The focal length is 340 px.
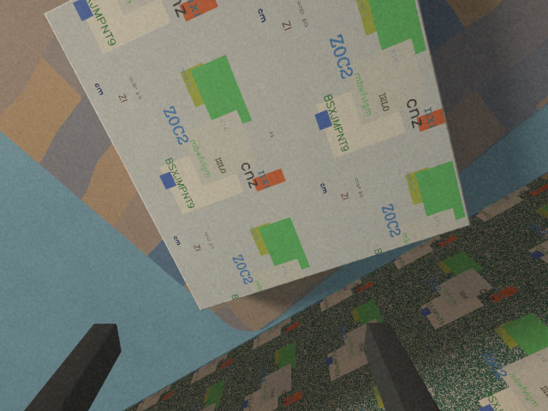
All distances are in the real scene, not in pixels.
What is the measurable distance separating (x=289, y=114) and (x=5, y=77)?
135 millimetres

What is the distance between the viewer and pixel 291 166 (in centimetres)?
14.1

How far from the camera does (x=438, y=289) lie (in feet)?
1.57

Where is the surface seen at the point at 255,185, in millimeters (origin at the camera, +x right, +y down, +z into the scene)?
(-8, -9, 144)

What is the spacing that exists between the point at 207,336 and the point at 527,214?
0.51 metres

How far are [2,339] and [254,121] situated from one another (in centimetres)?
20.9

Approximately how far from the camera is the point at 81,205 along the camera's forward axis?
0.580 feet

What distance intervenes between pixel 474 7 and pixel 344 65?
2.56 inches

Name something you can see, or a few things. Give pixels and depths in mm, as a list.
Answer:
- box [270,130]: 137 mm

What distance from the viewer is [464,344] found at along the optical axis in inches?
15.22

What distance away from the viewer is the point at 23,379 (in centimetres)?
21.7

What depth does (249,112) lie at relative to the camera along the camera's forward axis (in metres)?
0.14

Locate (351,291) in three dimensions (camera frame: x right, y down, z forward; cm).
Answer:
(13.8, 15.3, 60.3)

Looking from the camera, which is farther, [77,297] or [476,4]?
[77,297]

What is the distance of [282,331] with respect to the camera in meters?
0.63

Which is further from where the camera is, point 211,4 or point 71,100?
point 71,100

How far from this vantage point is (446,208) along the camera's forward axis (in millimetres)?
144
